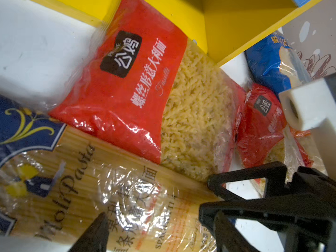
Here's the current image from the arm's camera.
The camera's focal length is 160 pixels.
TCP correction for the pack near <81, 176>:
5.6 cm to the left, then 0.6 cm up
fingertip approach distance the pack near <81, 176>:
2.8 cm
